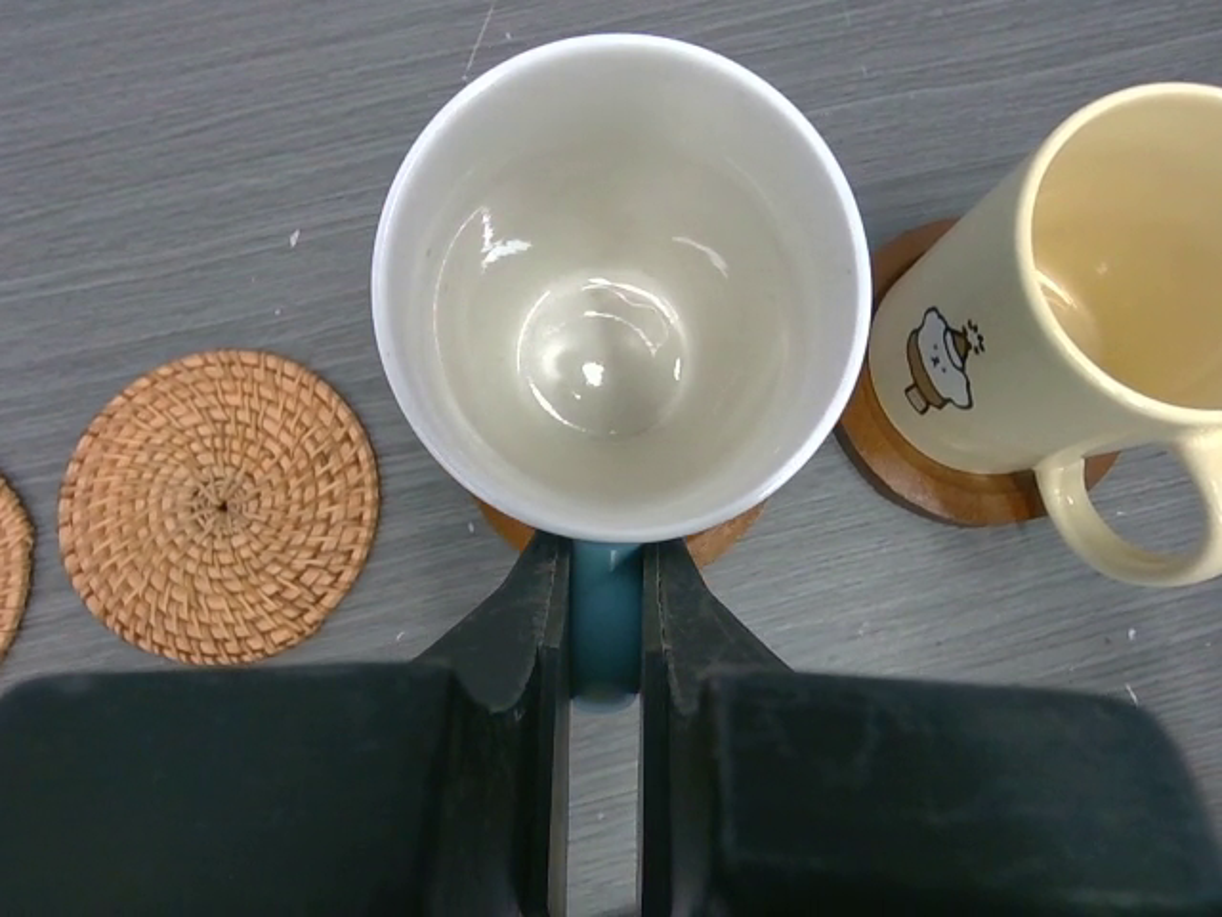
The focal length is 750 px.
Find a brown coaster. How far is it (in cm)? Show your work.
Location: (218, 495)
Edge pixels: (60, 508), (377, 508)
Span in the image = 377 - 60 = 317 px
Real span ≈ 10.6 cm
Depth = focal length · real span / span in the image = 750 · 10.6 / 317 = 25.1 cm
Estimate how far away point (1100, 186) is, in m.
0.199
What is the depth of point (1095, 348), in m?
0.241
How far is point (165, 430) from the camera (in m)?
0.252
